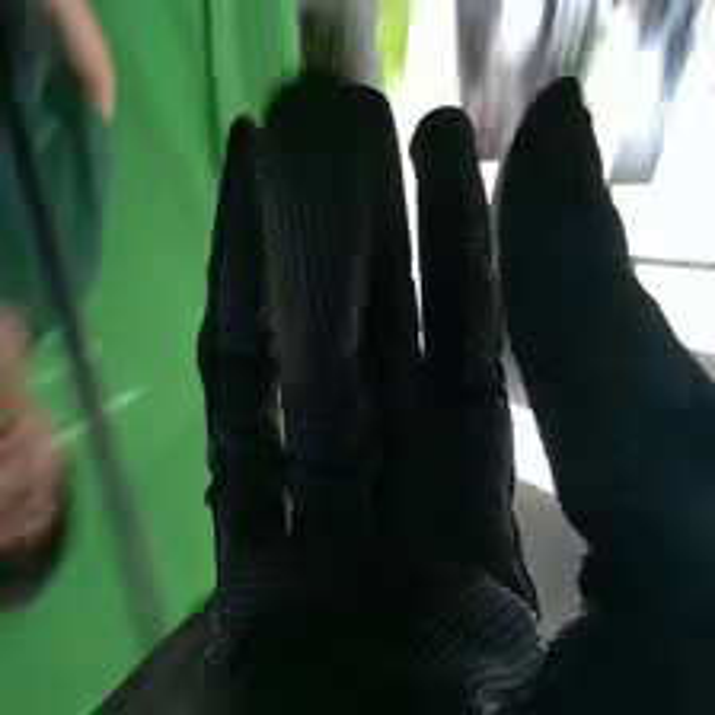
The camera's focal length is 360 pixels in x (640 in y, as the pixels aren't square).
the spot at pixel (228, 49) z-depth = 107.9 cm.
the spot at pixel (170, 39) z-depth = 97.1 cm.
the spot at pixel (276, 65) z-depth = 121.2 cm.
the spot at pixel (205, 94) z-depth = 105.7 cm.
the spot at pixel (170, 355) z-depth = 103.7 cm.
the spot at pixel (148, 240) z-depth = 97.6 cm.
